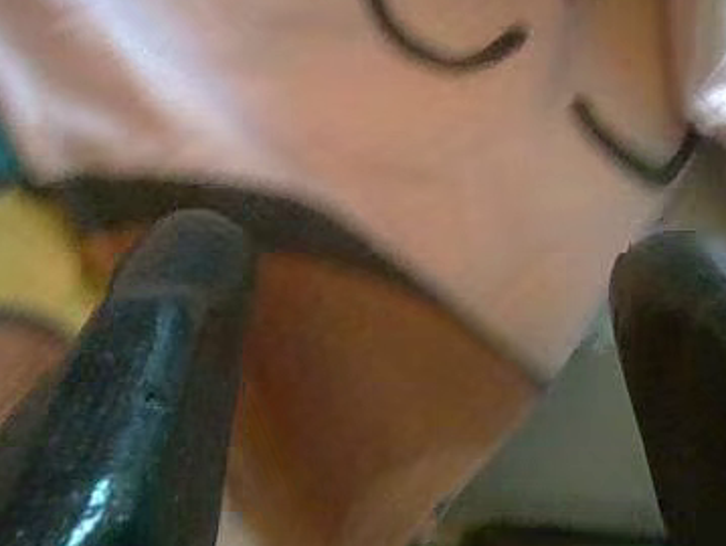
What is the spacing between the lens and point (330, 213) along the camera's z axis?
0.131 m

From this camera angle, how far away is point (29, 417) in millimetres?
64

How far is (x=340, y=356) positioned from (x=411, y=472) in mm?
24

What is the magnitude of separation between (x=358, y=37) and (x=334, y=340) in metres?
0.051

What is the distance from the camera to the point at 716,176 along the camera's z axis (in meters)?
0.145

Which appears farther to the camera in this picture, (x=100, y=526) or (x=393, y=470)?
(x=393, y=470)

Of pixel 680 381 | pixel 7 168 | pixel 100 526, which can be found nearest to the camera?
pixel 100 526

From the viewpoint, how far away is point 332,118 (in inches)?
5.23

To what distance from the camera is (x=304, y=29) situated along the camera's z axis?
134 mm

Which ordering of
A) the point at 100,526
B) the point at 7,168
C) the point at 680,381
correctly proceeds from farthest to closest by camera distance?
the point at 7,168 > the point at 680,381 > the point at 100,526

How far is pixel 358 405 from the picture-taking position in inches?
5.41

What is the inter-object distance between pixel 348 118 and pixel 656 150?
0.054 m

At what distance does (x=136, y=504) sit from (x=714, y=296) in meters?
0.054

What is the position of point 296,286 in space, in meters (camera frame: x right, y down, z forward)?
(-0.011, 0.002, 0.131)

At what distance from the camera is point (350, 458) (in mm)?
140

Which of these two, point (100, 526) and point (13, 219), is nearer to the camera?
point (100, 526)

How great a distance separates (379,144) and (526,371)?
4.7 cm

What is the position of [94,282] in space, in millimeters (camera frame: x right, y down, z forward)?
(-41, 1, 124)

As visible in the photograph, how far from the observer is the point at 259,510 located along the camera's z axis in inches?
5.48

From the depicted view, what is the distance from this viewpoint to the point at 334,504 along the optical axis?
0.142 m

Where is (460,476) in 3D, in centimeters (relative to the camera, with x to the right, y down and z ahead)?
(1.6, 3.5, 14.3)

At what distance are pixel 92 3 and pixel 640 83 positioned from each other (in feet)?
0.298

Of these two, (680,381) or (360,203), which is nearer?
(680,381)
